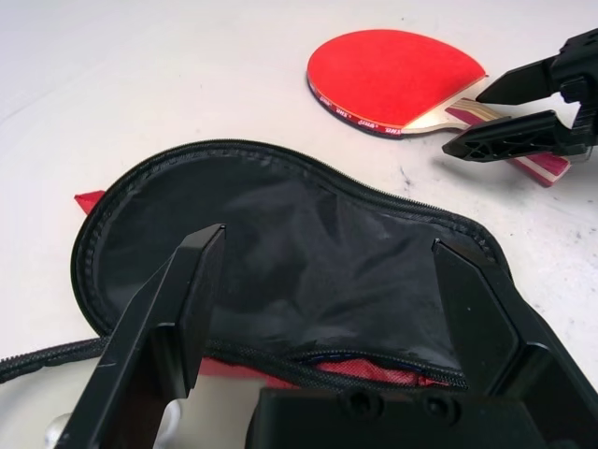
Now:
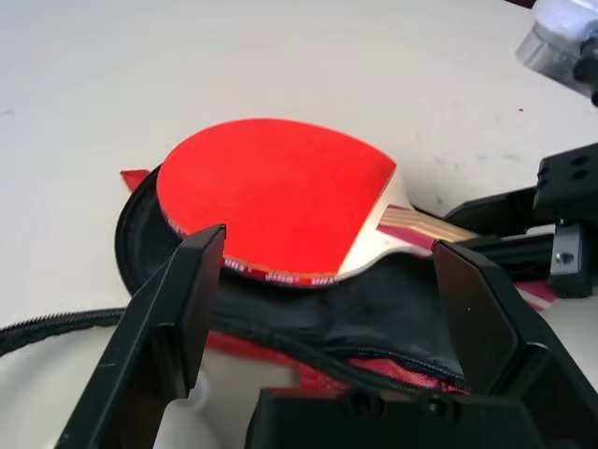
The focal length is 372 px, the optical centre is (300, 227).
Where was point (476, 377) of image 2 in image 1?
on the gripper
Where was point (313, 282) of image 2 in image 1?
moved
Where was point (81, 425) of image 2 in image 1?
on the gripper
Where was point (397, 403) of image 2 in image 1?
on the gripper
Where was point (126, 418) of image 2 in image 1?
on the gripper
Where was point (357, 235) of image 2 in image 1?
moved
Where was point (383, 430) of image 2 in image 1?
on the gripper
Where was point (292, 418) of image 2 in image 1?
on the gripper
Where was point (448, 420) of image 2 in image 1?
on the gripper
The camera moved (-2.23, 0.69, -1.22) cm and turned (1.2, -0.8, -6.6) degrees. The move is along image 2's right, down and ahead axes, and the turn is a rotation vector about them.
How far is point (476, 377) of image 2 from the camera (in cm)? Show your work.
Same point in image 1: it moves with the camera, so can't triangulate
Depth by eye ≈ 9.4 cm
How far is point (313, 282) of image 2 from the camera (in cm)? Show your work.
Same point in image 1: it moved, so can't triangulate
Depth by eye ≈ 20.6 cm
